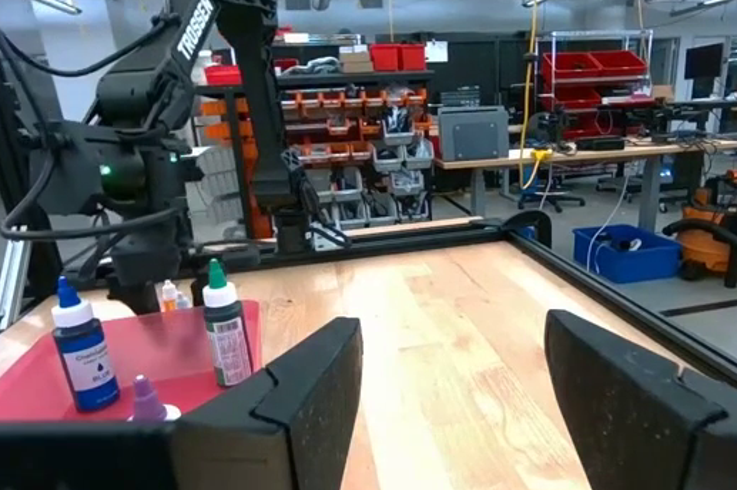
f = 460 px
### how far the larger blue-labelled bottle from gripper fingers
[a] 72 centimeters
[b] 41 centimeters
b

